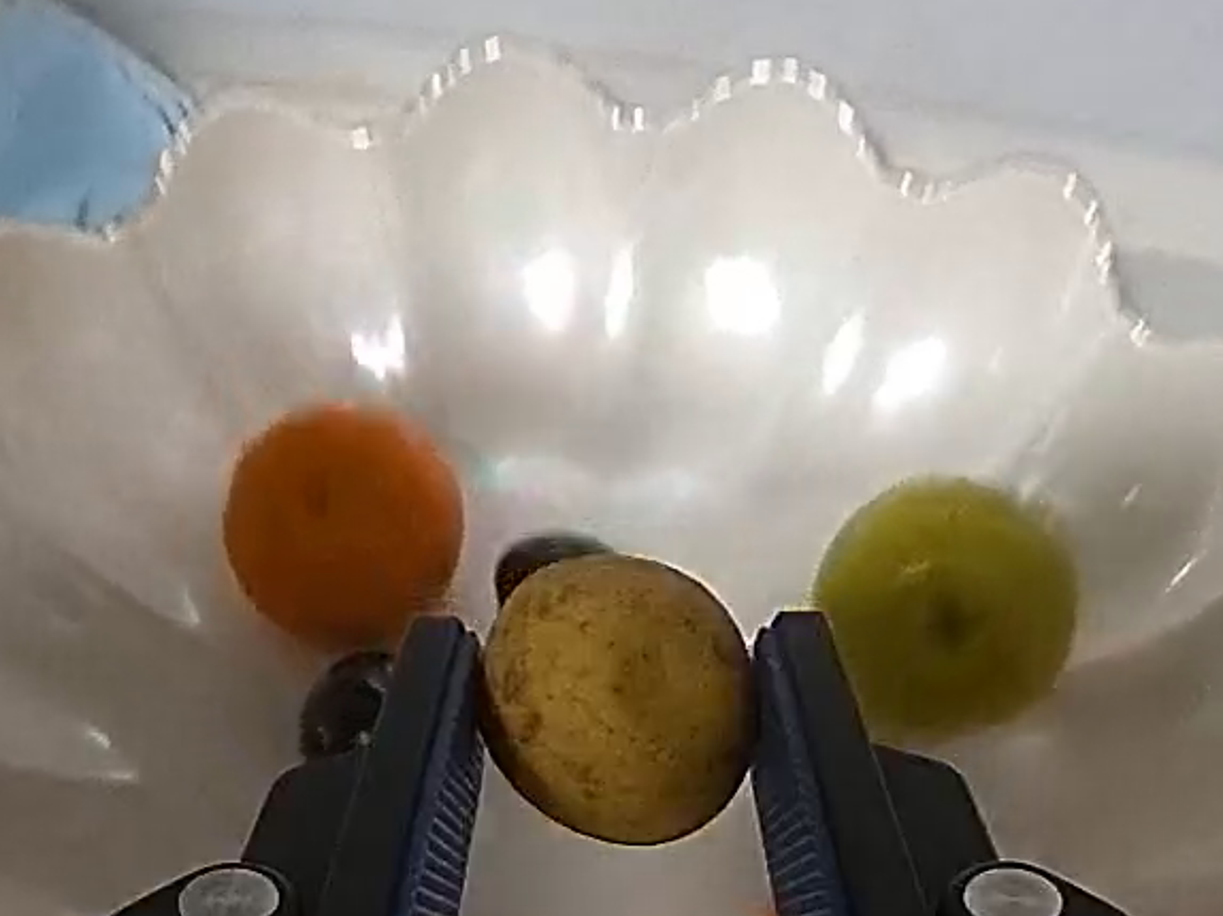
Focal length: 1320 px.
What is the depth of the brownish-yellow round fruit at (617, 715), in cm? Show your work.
Physical span ≈ 2.6 cm
Endpoints: (617, 554), (617, 844)
Span in pixels = 844 - 554 = 290 px
Depth = focal length × physical span / span in pixels = 1320 × 2.6 / 290 = 11.8 cm
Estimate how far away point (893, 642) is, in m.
0.217
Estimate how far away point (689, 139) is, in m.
0.285
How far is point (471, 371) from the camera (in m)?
0.291
